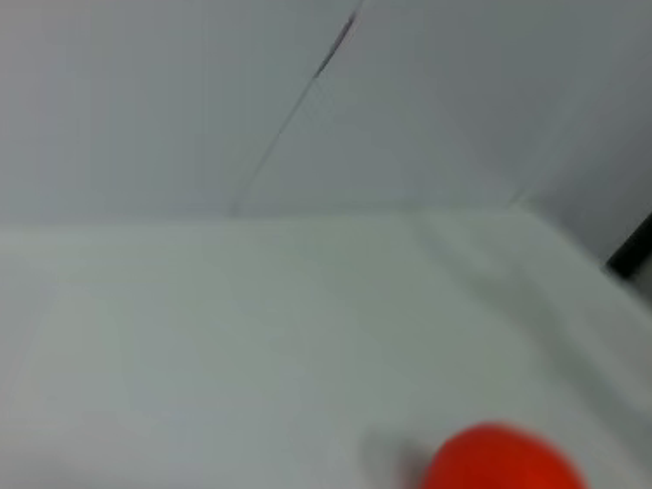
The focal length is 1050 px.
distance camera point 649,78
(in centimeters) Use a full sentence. Point 649,78 is at a depth of 78.7 centimetres.
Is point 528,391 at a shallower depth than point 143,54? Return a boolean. False
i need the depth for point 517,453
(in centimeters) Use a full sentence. From where the picture was taken, point 517,453 is about 44.4 centimetres away.
